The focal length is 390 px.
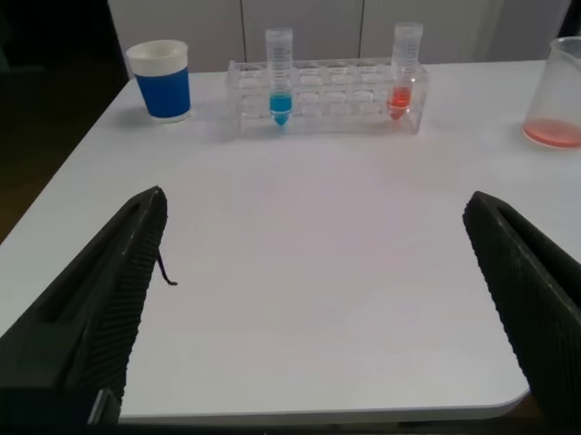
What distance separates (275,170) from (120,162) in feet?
0.612

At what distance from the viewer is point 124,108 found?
0.573m

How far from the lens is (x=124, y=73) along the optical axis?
261.9cm

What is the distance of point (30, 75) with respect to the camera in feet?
8.738

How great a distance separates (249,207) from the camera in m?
0.390

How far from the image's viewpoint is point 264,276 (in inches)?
12.68

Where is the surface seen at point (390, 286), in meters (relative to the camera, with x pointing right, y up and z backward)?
(0.079, -0.055, -0.312)

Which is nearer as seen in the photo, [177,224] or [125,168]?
[177,224]

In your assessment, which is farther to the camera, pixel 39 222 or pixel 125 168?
pixel 125 168

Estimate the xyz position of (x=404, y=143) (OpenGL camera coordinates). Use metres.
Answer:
(0.138, 0.090, -0.479)

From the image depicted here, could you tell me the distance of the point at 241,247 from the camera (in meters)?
0.348

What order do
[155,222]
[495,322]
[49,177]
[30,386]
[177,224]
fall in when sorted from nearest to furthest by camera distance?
1. [30,386]
2. [155,222]
3. [495,322]
4. [177,224]
5. [49,177]

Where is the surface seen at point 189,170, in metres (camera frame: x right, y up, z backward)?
(-0.115, 0.053, -0.440)

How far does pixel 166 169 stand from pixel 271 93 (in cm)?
15.4

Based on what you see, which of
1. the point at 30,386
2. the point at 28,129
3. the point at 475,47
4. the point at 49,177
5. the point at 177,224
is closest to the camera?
the point at 30,386

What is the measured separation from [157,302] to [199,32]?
3.881ft

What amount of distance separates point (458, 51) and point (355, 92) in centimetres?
85.2

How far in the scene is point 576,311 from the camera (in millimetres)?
76

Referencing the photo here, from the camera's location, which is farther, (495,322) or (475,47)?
(475,47)

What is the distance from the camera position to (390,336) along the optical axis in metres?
0.279

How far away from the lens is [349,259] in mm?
335

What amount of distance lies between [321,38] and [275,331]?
4.165 feet

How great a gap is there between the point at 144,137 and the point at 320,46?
102.5 centimetres
